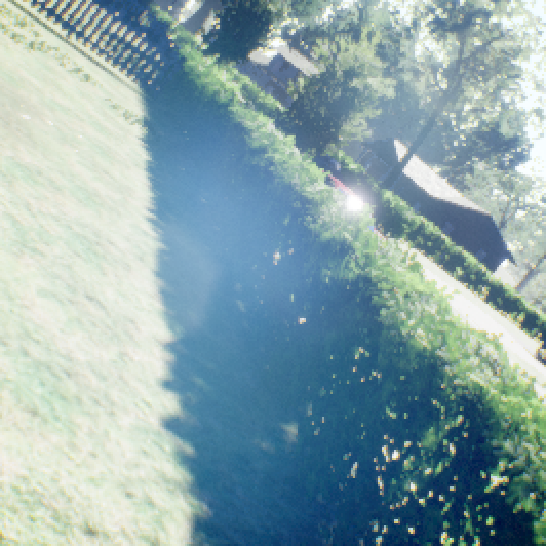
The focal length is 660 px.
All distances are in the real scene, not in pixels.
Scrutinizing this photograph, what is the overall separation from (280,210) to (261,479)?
3.96 meters

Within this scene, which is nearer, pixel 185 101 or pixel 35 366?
pixel 35 366

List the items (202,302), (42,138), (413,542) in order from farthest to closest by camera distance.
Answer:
(42,138) > (202,302) > (413,542)

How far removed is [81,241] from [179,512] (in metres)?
3.28

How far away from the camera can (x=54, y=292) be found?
18.0ft

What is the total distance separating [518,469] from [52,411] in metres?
2.75

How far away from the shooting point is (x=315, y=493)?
16.9 feet

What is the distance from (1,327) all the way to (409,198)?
210ft

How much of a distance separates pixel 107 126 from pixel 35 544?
32.0 feet

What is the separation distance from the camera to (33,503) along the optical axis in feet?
11.7

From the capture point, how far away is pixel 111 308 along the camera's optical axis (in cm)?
595

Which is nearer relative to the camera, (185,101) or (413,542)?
(413,542)

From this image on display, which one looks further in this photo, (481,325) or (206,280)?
(481,325)

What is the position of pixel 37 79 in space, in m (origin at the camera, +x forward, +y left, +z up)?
(11.44, 4.08, 3.46)

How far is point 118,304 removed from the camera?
20.0 ft

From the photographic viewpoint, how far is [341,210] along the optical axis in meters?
7.86

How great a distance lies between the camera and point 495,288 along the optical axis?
5769 centimetres

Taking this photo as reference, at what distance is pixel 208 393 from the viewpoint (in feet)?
19.3

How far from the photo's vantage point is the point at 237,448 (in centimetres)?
542

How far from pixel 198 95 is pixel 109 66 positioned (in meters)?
3.18

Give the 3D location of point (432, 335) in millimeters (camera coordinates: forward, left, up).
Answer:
(5193, -1257, -452)

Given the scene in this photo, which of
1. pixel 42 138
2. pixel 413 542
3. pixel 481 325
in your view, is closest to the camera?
pixel 413 542

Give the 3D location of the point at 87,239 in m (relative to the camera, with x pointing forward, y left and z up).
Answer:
(6.88, 1.86, 0.40)
